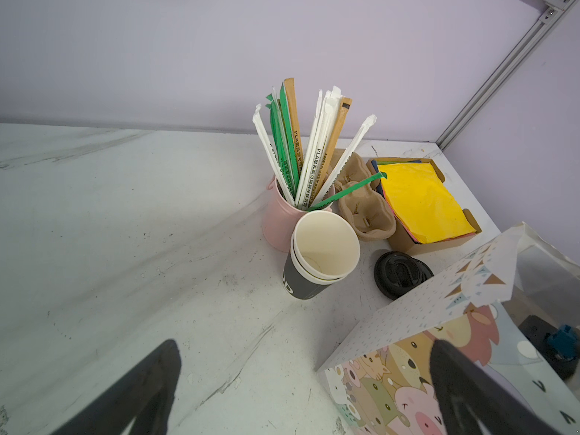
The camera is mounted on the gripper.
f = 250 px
If the gripper was sweeping leftward in the camera view to line up with the pink mug and stopped now, which describes its error, stopped short or overshot?
stopped short
Suppose someone pokes the cardboard box at (400,240) so it slides right in the picture; does it go away from the centre or toward the centre of the frame?
away from the centre
To move the cardboard box at (400,240) closer to the middle of the picture, which way would it have to go, right or left?
left
